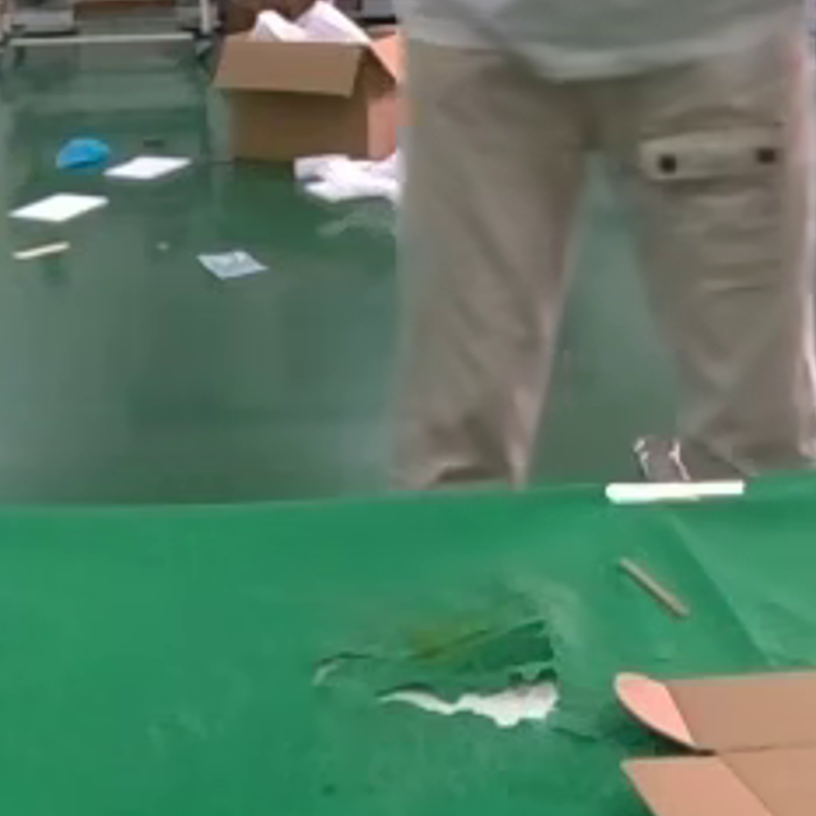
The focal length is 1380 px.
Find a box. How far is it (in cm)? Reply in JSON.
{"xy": [306, 99], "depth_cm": 453.1}
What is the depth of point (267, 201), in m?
4.30
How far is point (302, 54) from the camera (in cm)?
444.8
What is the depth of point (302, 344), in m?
3.14
